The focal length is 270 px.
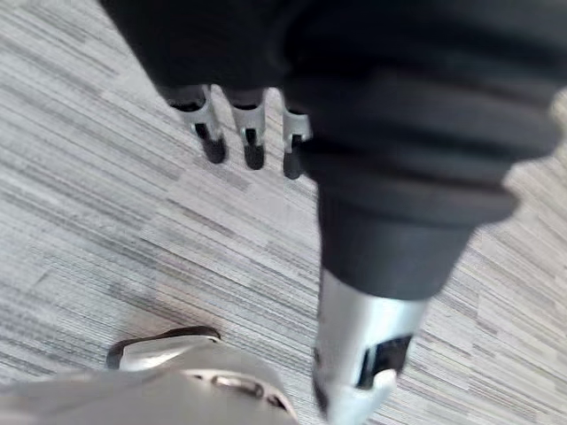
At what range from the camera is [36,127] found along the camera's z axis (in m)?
0.475

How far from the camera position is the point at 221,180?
0.566m

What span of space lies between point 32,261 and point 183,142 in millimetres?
328

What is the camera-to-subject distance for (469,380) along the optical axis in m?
0.705

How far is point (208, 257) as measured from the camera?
536mm

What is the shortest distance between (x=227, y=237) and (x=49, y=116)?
38.5 centimetres

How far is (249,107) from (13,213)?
541mm

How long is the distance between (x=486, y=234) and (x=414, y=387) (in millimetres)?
492

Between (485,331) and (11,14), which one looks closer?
(11,14)

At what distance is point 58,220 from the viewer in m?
0.468

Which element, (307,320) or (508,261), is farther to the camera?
(508,261)

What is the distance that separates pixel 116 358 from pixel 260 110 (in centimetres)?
50.8

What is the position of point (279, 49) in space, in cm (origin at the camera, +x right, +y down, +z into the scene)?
(-0.2, -3.3, 5.2)

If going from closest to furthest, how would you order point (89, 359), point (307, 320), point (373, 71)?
point (373, 71) → point (89, 359) → point (307, 320)

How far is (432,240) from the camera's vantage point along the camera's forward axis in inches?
1.84

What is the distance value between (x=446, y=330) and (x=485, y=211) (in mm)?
814

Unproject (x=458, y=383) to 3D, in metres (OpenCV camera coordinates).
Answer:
(0.430, 0.417, 0.691)

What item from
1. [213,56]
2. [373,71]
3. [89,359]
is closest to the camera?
[373,71]

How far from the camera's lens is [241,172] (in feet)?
1.909

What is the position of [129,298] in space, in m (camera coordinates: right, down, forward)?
(-0.289, 0.139, 0.482)

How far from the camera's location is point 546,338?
0.824 metres

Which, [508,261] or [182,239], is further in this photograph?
[508,261]

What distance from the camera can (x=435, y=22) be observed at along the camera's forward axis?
3.0 centimetres
